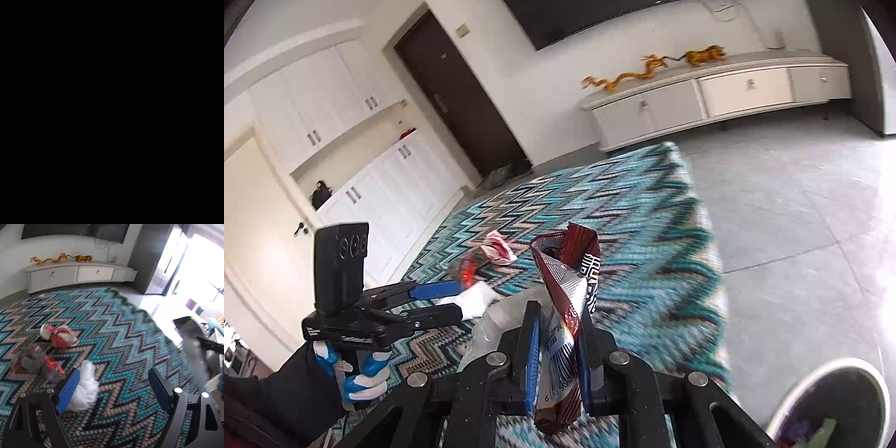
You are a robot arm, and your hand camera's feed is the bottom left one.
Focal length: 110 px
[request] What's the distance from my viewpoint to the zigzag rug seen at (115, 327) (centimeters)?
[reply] 23.9 cm
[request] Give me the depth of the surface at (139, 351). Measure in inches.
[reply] 8.2 in
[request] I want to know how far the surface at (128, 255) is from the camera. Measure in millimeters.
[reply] 1660 mm
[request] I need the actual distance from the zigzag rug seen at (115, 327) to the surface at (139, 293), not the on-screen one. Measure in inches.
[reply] 75.5 in
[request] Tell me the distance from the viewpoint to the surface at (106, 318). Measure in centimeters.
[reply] 25.4 cm
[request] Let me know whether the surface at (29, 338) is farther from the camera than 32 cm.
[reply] nope
